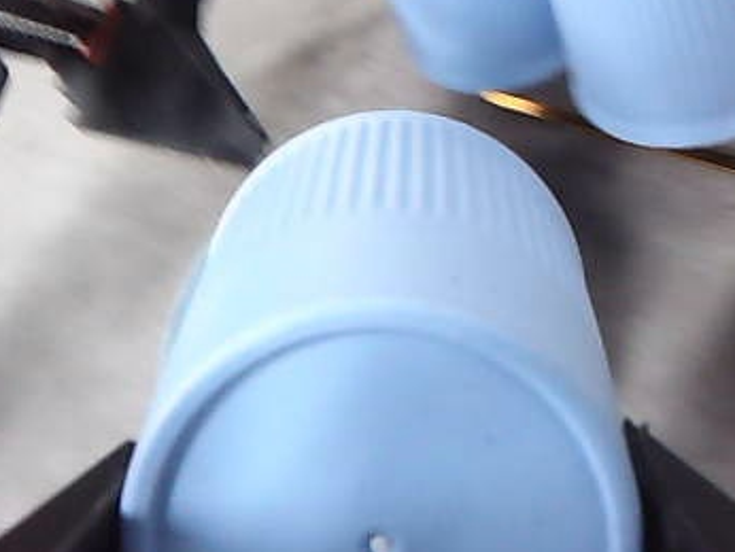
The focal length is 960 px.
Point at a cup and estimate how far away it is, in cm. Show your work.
Location: (383, 506)
Endpoints: (145, 432), (621, 432)
Apparent span = 621 - 145 = 476 px
Physical span ≈ 4.7 cm
Depth = focal length · physical span / apparent span = 960 · 4.7 / 476 = 9.5 cm
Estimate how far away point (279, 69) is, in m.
0.48
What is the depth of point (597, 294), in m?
0.32
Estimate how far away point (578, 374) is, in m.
0.10
